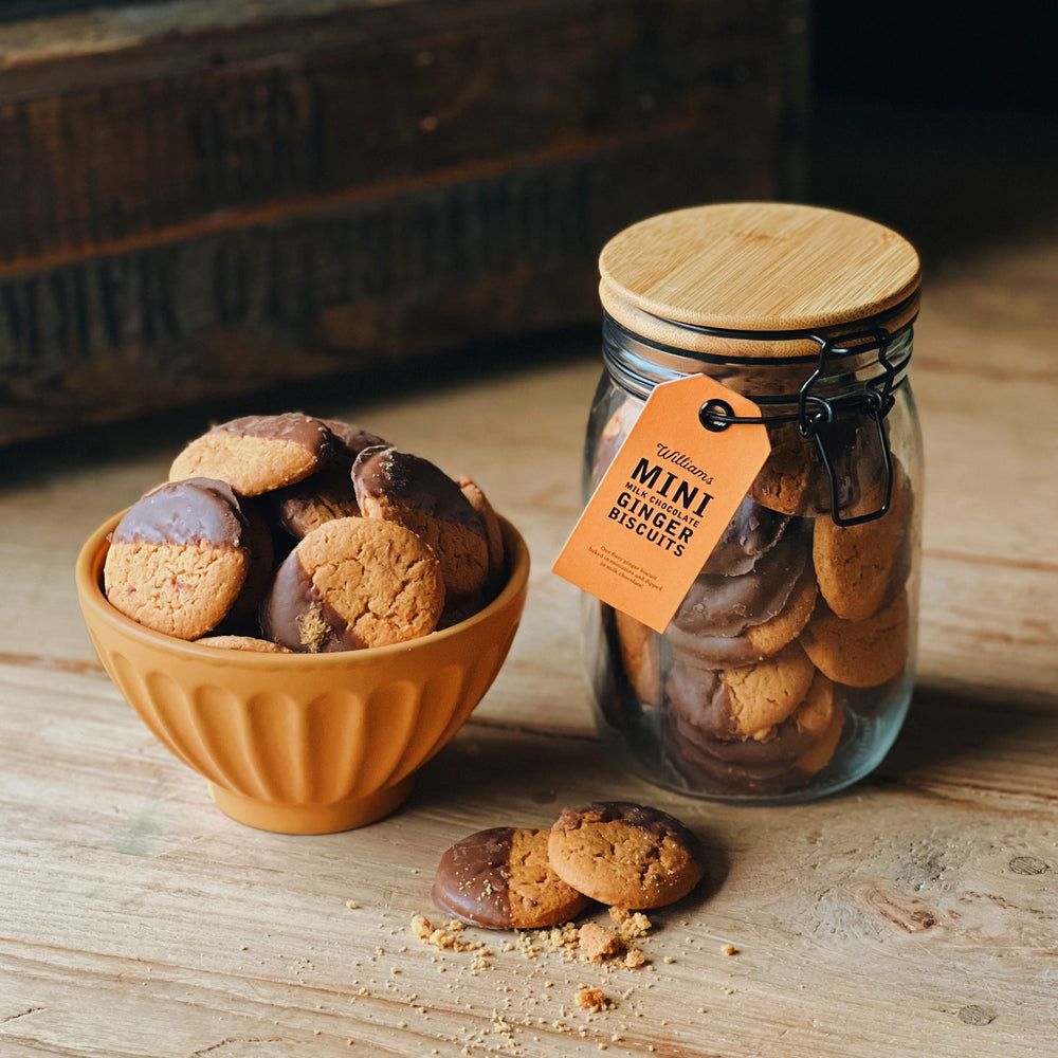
[INFO] depth reading for the bamboo jar lid @ (x=758, y=278) (centimetres): 61.5
[INFO] the spot at pixel (x=673, y=408) distance from lens (centimetres): 60.6
[INFO] depth reading for the glass clip jar @ (x=800, y=524) (centimetres): 61.5
[INFO] the orange paper tag @ (x=664, y=502) depth (centimetres): 61.4
